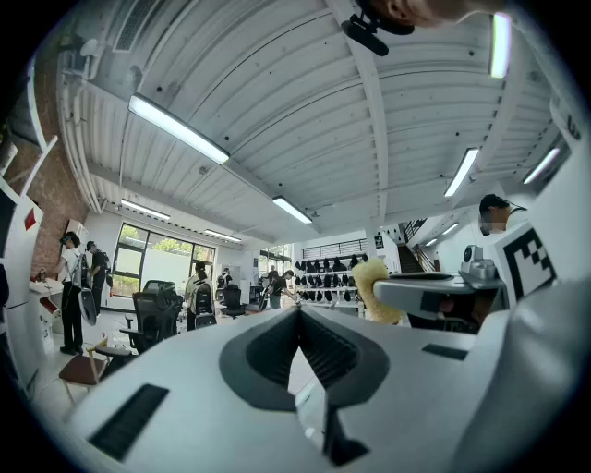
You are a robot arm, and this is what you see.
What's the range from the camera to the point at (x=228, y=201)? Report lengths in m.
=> 2.87 metres
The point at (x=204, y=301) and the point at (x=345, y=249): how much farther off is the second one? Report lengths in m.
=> 2.71 metres
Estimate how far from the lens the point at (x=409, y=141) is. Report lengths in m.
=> 1.40 metres
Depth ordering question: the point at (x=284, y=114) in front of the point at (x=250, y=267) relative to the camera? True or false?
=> true
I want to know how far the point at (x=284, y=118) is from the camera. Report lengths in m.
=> 1.30 metres
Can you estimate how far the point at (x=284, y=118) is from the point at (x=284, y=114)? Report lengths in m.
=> 0.06 metres
